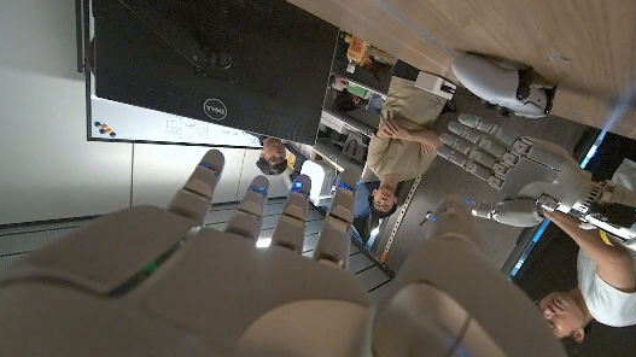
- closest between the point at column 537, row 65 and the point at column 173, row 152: the point at column 537, row 65
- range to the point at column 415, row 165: 1.8 meters
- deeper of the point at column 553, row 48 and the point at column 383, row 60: the point at column 383, row 60
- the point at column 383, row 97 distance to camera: 1.9 meters
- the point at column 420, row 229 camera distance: 1.9 meters
